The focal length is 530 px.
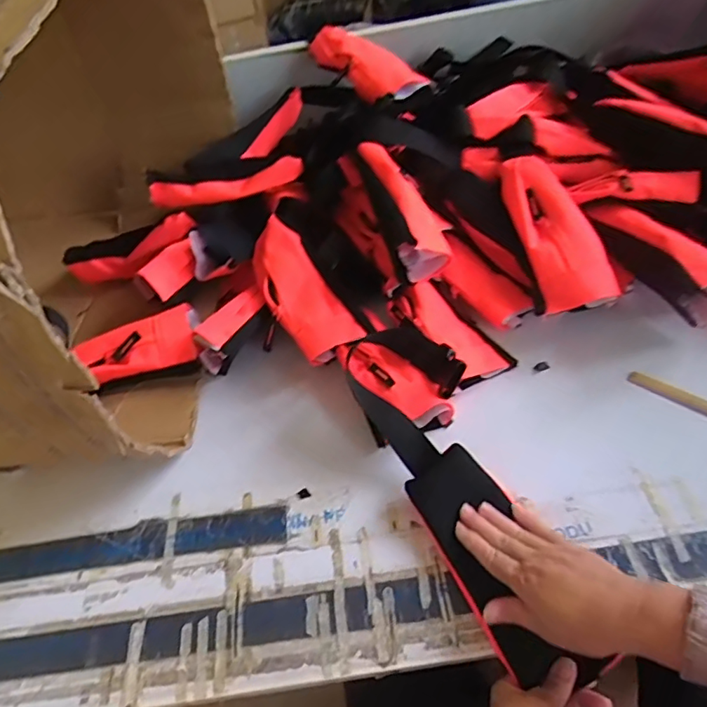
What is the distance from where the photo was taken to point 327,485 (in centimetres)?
58.2

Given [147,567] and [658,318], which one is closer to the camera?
[147,567]

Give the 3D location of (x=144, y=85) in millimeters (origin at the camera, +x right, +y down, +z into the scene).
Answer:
(-338, -431, 857)

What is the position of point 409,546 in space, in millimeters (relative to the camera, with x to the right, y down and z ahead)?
(57, 194, 536)

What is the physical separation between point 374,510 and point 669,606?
0.270 meters

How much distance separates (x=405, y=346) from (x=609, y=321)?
254mm

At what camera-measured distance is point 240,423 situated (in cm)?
63.9

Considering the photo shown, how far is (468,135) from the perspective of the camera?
0.722m

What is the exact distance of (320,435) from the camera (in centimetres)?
62.6

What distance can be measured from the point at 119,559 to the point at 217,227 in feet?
1.397

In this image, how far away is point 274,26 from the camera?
242.8 cm

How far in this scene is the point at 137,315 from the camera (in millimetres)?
769

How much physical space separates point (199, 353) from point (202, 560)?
0.798 feet

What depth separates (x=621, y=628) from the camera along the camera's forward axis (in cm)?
39.3

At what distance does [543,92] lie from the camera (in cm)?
73.8

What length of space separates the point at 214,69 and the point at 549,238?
0.551 metres

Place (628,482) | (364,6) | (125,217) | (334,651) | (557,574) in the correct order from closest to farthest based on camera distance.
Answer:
(557,574) → (334,651) → (628,482) → (125,217) → (364,6)

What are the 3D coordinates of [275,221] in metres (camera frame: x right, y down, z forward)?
(-0.103, -0.175, 0.709)

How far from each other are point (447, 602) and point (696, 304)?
0.433 metres

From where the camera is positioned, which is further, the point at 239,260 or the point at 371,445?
the point at 239,260

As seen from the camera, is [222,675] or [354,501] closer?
[222,675]

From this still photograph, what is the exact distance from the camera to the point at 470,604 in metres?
0.482

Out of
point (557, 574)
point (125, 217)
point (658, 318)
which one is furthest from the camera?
point (125, 217)
